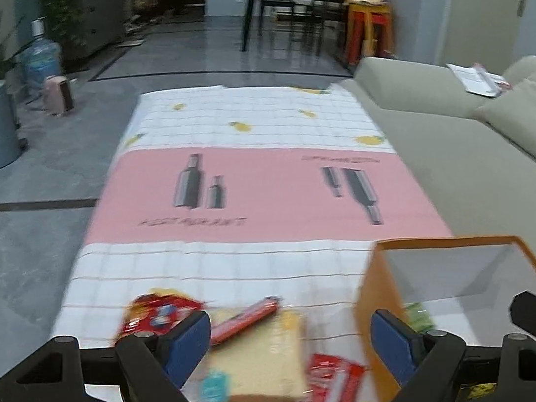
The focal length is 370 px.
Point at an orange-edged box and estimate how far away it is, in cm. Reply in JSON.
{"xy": [464, 281], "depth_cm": 44.2}
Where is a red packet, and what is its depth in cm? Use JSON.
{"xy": [332, 377], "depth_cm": 36.0}
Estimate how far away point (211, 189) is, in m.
0.611
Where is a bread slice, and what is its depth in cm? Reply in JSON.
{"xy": [261, 361], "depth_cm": 34.6}
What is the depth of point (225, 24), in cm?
404.6
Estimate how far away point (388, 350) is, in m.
0.122
